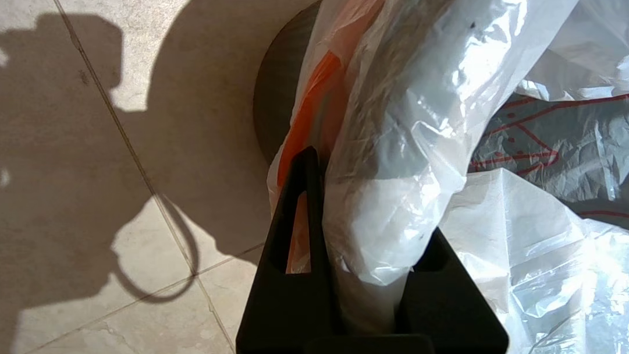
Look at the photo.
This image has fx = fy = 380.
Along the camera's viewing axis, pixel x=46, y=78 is 26.1 cm out.
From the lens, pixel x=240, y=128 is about 32.5 cm away.
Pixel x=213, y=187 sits 33.2 cm from the camera.
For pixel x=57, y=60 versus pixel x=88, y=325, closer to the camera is pixel x=57, y=60.
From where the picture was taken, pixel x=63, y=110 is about 27.1 cm away.
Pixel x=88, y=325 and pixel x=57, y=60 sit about 22.3 cm from each other.
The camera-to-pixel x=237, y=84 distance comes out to 31.4 cm.
